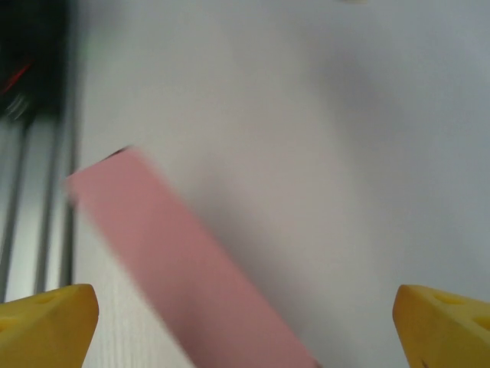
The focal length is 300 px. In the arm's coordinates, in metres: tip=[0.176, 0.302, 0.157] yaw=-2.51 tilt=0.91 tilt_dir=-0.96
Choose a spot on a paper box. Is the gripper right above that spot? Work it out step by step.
Paper box: pixel (183, 260)
Going straight down, the gripper lands at: (247, 306)
Error right in the image ~ -0.029 m
Error up in the image ~ 0.019 m
Image right, in the arm's axes = (cos(yaw), sin(yaw)) = (cos(-2.51), sin(-2.51)) = (-0.807, -0.590)
Image up, in the arm's axes = (-sin(yaw), cos(yaw)) = (0.590, -0.807)
Move = error right * image right + error up * image up = -0.029 * (-0.807, -0.590) + 0.019 * (0.590, -0.807) = (0.035, 0.002) m
New position = tip + move = (0.176, 0.302) + (0.035, 0.002) = (0.211, 0.304) m
Distance to move = sqrt(0.035**2 + 0.002**2) = 0.035 m
Lined up (within 0.02 m)? 0.035 >= 0.02, so no
